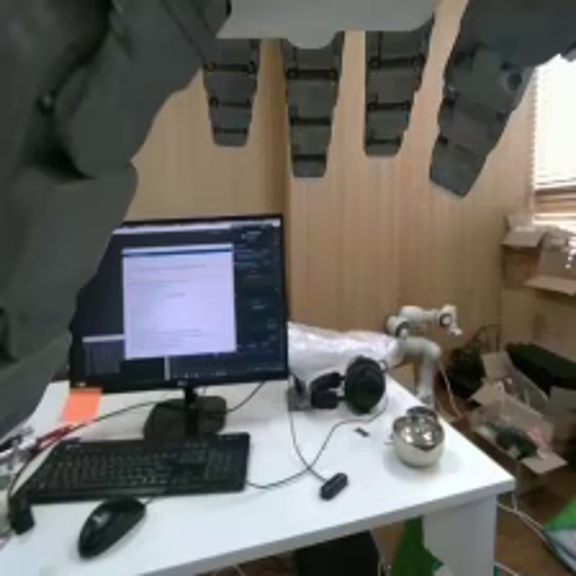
what is distance of the mouse at (x=111, y=525) to the camera
approx. 22.9 in
What's the as-the-crow-flies distance from the mouse at (x=111, y=525) to the white desk at (x=384, y=489)?
approx. 19.4 in
What distance is the white desk at (x=384, y=489) from the camera at?
approx. 27.1 in
Tell me the distance from the viewpoint to the spot at pixel (x=39, y=471).
approx. 29.4 in
What's the range from the camera to the spot at pixel (x=294, y=541)?
approx. 23.3 in
Could you estimate how far the spot at pixel (x=207, y=132) is from the camera?
approx. 98.3 in
For this image, determine the depth of the spot at pixel (x=191, y=420).
approx. 36.2 in
How far into the scene is the spot at pixel (x=60, y=474), counting from the camera?
approx. 29.0 in
